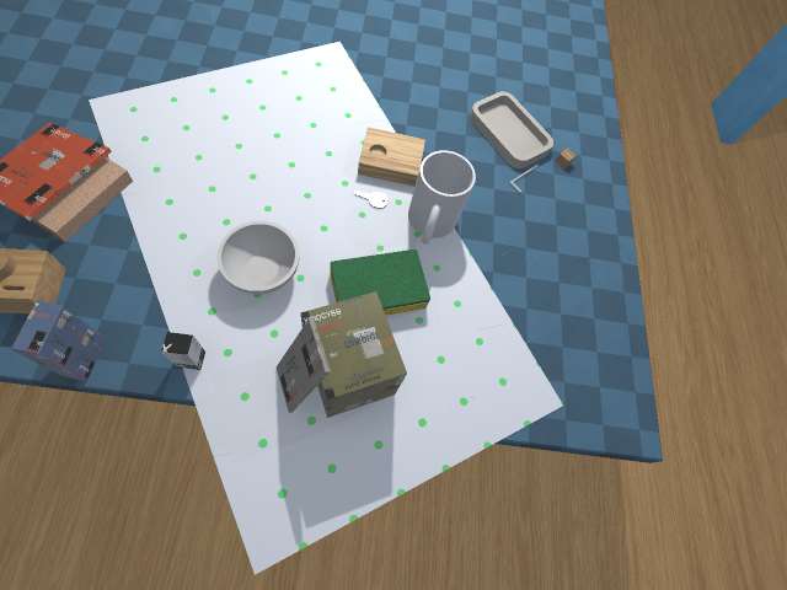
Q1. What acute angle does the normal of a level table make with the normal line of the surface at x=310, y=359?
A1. Around 71°

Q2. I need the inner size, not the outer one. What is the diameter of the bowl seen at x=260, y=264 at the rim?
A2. Around 8.3cm

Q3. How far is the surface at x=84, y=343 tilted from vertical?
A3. Around 0°

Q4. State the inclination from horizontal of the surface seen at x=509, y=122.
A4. Around 0°

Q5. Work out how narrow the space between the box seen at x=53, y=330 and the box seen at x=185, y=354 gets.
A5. Around 8.3cm

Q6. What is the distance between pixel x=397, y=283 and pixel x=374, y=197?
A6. Around 14.4cm

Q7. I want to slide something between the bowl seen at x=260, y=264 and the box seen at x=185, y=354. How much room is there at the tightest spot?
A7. Around 7.3cm

